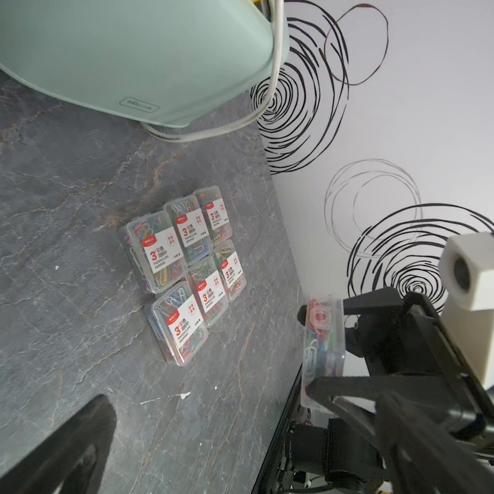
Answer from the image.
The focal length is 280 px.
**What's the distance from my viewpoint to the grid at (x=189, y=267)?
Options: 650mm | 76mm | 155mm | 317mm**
317mm

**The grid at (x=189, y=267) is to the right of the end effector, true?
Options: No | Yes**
No

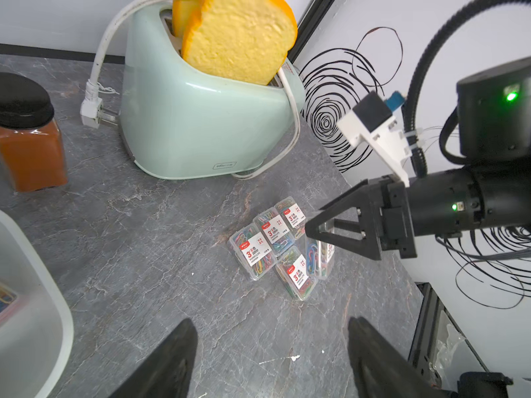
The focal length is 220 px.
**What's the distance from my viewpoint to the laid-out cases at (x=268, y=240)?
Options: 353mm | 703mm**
353mm

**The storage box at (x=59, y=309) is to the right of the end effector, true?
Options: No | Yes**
No

